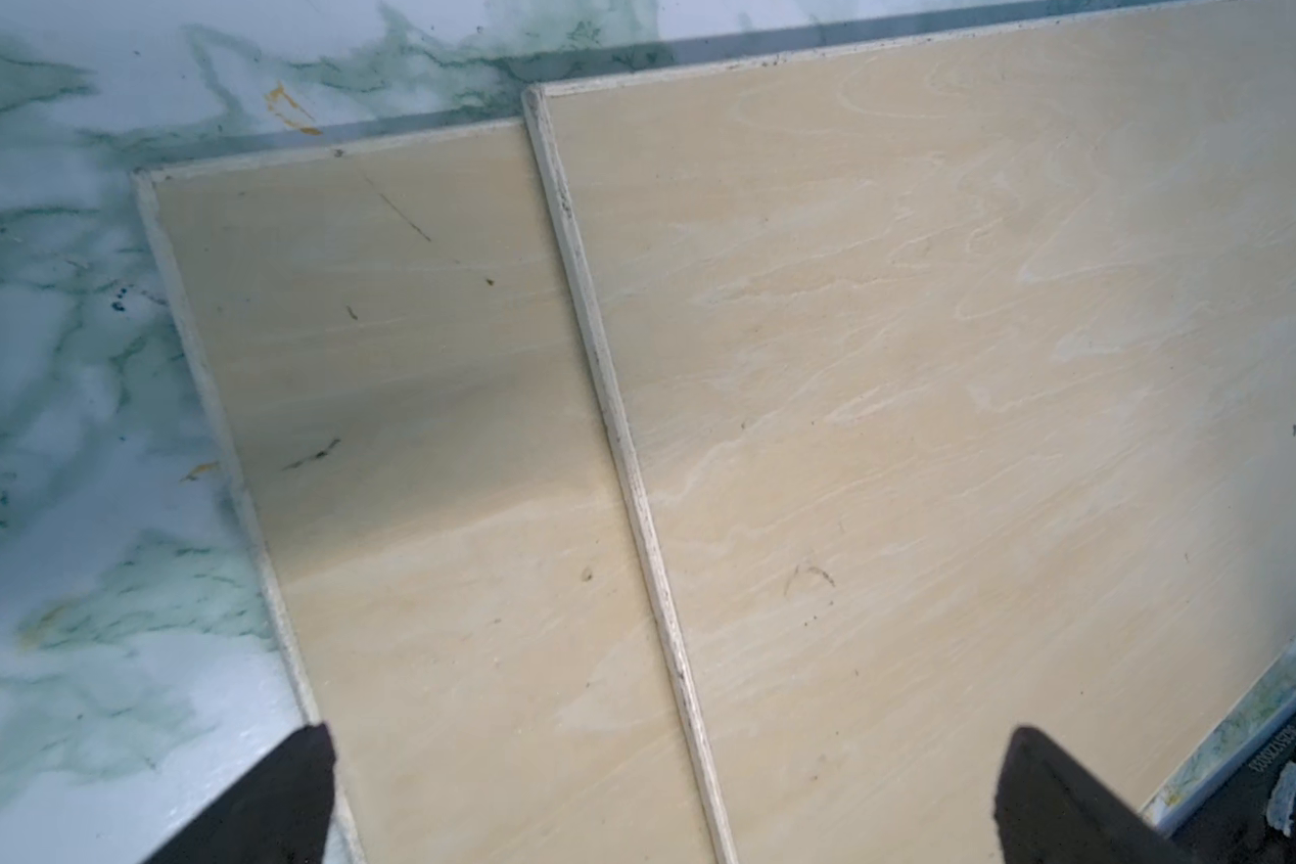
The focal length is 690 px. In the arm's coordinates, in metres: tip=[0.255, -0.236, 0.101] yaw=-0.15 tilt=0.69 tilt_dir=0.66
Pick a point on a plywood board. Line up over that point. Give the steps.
Plywood board: at (364, 267)
Where the gripper would land: (485, 603)
Offset right in the image ~ -0.027 m
Offset up in the image ~ 0.075 m
Image right, in the arm's axes = (cos(yaw), sin(yaw)) = (cos(-0.15), sin(-0.15)) = (0.989, -0.149)
Image up, in the arm's axes = (-sin(yaw), cos(yaw)) = (0.149, 0.989)
Move = offset right * image right + offset up * image up = -0.027 * (0.989, -0.149) + 0.075 * (0.149, 0.989) = (-0.016, 0.078) m
Goal = tip + move = (0.255, -0.236) + (-0.016, 0.078) = (0.239, -0.158) m
Length of the move = sqrt((-0.016)**2 + 0.078**2) = 0.080 m
Lined up already (within 0.02 m)? 0.080 >= 0.02, so no
